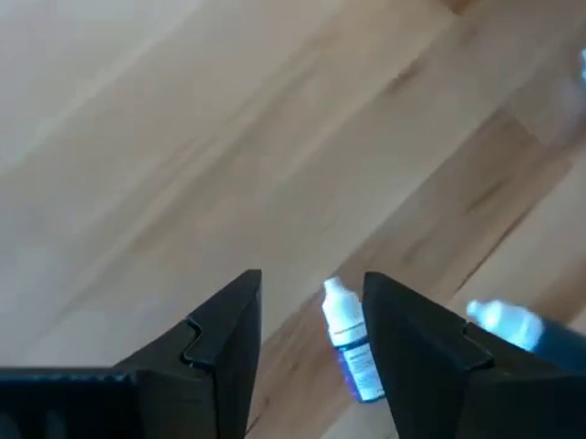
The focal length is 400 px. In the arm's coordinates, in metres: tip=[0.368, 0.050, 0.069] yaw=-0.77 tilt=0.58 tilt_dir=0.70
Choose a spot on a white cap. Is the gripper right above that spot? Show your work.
White cap: pixel (342, 306)
Spot straight below the gripper: (298, 300)
Error right in the image ≈ 0.016 m
Error up in the image ≈ -0.003 m
Image right, in the arm's axes = (cos(yaw), sin(yaw)) = (cos(-0.77), sin(-0.77)) = (0.718, -0.696)
Image up, in the arm's axes = (-sin(yaw), cos(yaw)) = (0.696, 0.718)
Move = error right × image right + error up × image up = 0.016 × (0.718, -0.696) + (-0.003) × (0.696, 0.718) = (0.009, -0.013) m
Goal = tip + move = (0.368, 0.050) + (0.009, -0.013) = (0.377, 0.037) m
Distance to move = √(0.009² + (-0.013)²) = 0.016 m
Lined up (within 0.02 m)? 0.016 < 0.02, so yes
